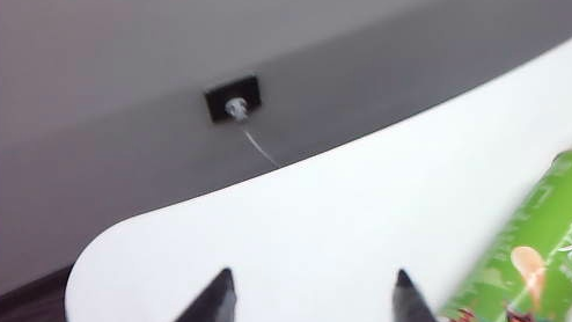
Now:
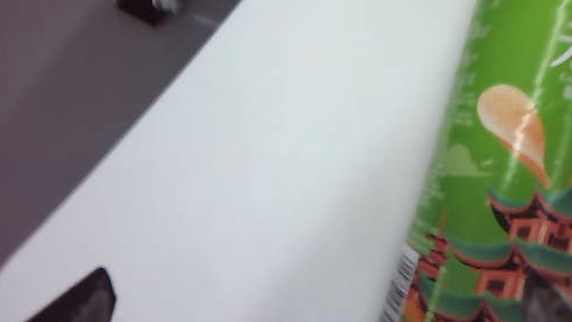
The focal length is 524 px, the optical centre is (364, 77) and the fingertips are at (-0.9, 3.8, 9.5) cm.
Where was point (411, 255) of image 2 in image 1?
[443, 320]
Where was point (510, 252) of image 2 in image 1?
out of view
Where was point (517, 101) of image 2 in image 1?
[535, 259]
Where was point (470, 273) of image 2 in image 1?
out of view
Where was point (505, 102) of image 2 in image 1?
[528, 257]
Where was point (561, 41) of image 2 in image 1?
[567, 240]
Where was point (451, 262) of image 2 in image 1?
out of view
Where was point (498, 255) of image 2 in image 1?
out of view
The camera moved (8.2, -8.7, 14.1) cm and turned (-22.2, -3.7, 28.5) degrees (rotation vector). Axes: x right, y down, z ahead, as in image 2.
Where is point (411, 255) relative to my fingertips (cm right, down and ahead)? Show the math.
In image 1: (443, 320)
Lens distortion: small
Corrected for the turn = (443, 320) rotated by (22.2, 3.7, -28.5) degrees = (522, 42)
Shift in y = 42 − 255 = -213 px
Pixels from centre = 42 − 77 = -35 px
Depth = (focal length × move down − pixels from centre × move ahead) / shift = (524 × (-8.7) − (-35) × 14.1) / (-213) = (-4558.8 − (-493.5)) / (-213) = -4065.3 / (-213) = 19.1 cm
Right of the camera = (x − centre x) × depth / focal length = (411 − 364) × 19.1 / 524 = 1.7 cm
Down from the camera = (y − centre y) × depth / focal length = (255 − 77) × 19.1 / 524 = 6.5 cm
Offset = (right, down, depth) − fingertips = (1.7, 6.5, 19.1) − (-0.9, 3.8, 9.5) = (2.6, 2.7, 9.6) cm
Between the fingers? no
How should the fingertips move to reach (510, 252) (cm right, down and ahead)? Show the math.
In image 1: out of view, so can't triangulate
Estimated depth ≈ 17.0 cm
Right of the camera = (x − centre x) × depth / focal length = (510 − 364) × 17.0 / 524 = 4.7 cm
Down from the camera = (y − centre y) × depth / focal length = (252 − 77) × 17.0 / 524 = 5.7 cm
Offset = (right, down, depth) − fingertips = (4.7, 5.7, 17.0) − (-0.9, 3.8, 9.5) = (5.6, 1.9, 7.5) cm
Between the fingers? no
